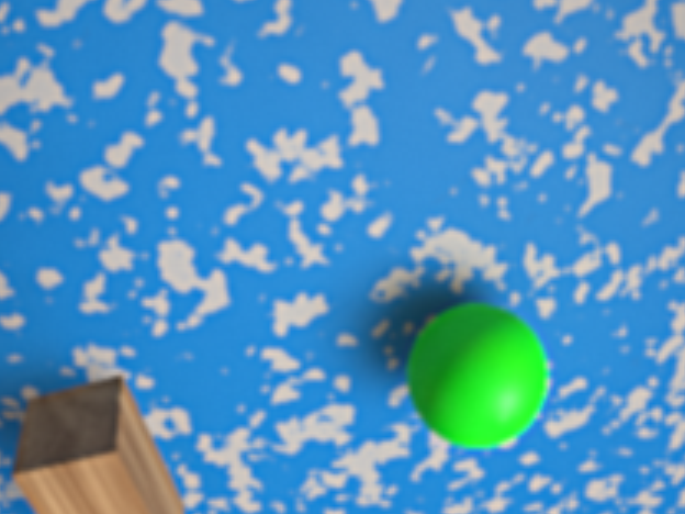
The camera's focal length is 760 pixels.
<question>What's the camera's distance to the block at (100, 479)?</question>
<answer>Roughly 7.4 inches</answer>
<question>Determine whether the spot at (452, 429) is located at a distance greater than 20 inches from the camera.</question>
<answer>No</answer>
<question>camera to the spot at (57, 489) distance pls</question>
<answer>Roughly 7.4 inches</answer>
